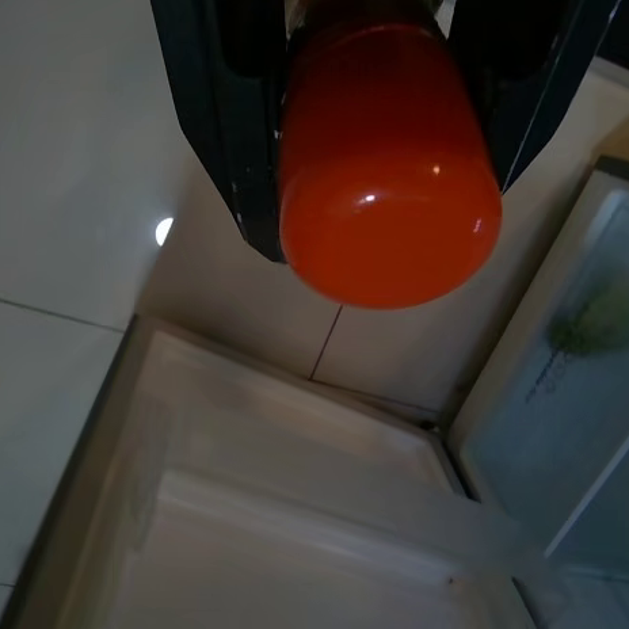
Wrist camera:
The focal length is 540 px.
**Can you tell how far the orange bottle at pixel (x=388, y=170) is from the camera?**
Approx. 58 millimetres

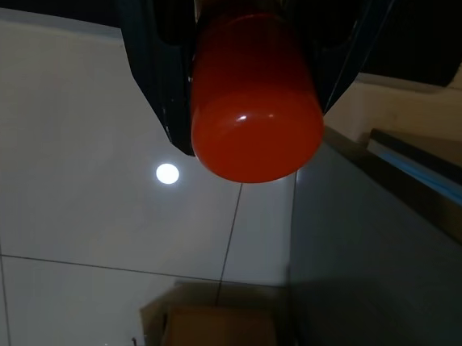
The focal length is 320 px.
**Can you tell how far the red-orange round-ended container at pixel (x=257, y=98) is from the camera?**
Approx. 60 millimetres

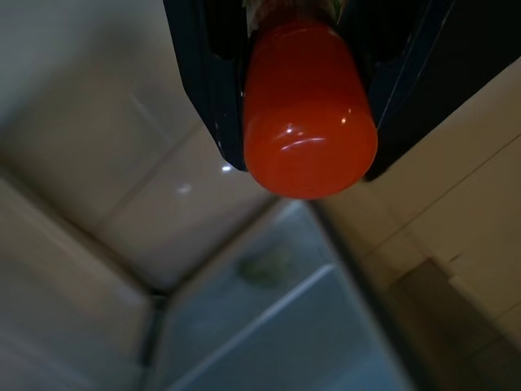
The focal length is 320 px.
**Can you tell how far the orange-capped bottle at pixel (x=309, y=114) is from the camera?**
Approx. 58 millimetres

